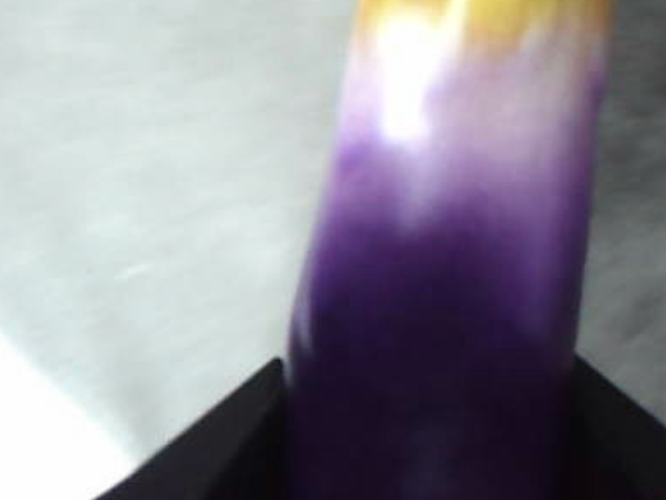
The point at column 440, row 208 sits 3 in from the camera.
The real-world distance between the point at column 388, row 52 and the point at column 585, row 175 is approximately 1 in.
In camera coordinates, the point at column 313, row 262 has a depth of 4 in.
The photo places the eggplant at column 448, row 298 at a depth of 3 in.
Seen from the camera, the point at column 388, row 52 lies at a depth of 3 in.
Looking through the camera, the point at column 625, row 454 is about 3 in away.
